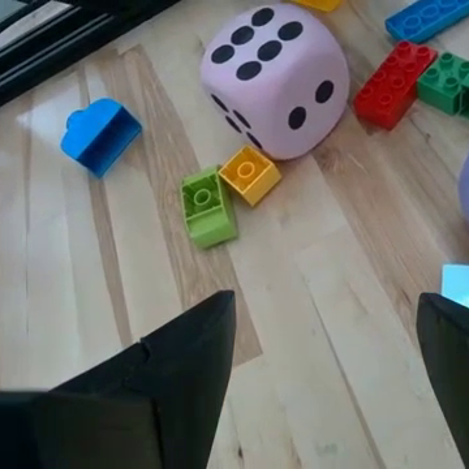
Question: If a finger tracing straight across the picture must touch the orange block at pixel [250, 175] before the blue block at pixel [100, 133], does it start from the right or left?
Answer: right

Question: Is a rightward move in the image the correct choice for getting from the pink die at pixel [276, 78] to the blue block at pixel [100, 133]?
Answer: no

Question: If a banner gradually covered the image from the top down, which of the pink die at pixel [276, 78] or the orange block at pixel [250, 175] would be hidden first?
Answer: the pink die

